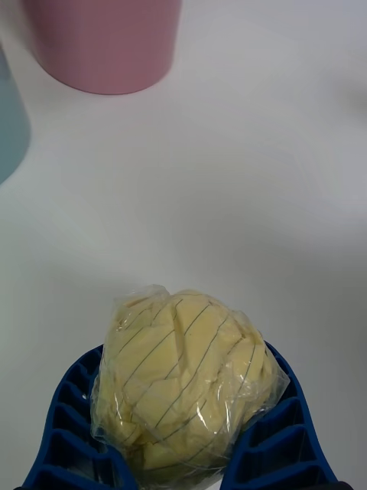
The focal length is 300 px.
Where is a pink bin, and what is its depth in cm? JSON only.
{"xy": [95, 47], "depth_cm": 25.1}
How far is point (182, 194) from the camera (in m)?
0.27
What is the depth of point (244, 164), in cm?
29.4
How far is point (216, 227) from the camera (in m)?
0.26
